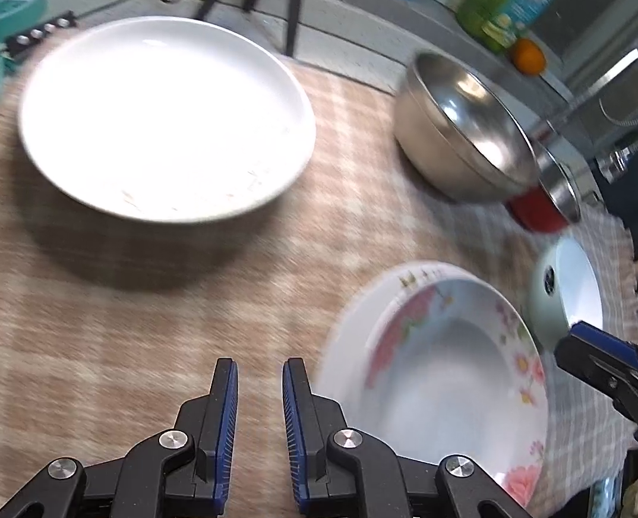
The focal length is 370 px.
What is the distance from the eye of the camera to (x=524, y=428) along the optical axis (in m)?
0.213

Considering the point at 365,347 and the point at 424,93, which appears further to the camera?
the point at 424,93

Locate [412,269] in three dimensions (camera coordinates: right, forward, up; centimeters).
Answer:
(5.7, 21.8, -0.6)

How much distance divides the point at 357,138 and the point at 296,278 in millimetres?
143

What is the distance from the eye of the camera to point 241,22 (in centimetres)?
35.1

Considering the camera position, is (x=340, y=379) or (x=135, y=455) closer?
(x=135, y=455)

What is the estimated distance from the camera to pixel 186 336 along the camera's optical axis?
170 mm

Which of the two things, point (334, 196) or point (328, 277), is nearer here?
point (328, 277)

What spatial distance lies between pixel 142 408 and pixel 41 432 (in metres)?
0.053

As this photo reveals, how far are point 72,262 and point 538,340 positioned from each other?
0.355 meters

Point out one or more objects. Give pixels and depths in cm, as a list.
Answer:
- checked cloth (88, 308): 15.2 cm
- large white plate (165, 117): 21.3 cm

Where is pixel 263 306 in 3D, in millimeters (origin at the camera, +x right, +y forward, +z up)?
(-30, 193, -26)

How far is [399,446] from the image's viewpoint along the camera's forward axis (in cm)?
19.1

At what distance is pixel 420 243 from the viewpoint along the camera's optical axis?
0.266 meters

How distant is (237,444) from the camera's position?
0.525 ft

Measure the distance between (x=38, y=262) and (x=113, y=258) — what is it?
42mm

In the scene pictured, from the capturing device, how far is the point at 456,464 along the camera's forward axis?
0.229 ft

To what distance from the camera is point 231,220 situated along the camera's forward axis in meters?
0.202
